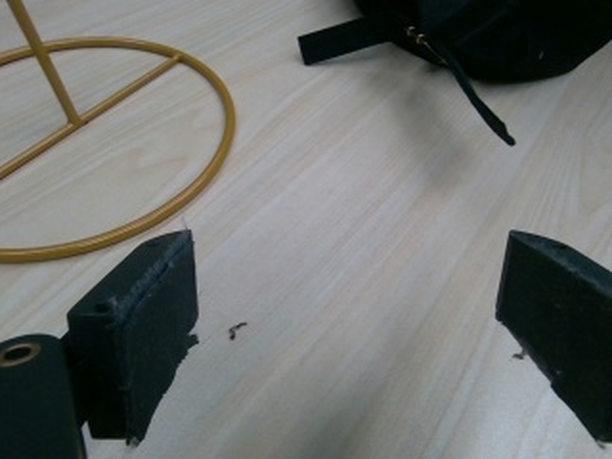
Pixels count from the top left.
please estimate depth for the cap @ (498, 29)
244 millimetres.
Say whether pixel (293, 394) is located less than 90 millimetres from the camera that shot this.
No.
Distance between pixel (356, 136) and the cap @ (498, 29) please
116 millimetres.
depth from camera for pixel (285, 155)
206 millimetres.
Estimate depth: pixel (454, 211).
191 millimetres.
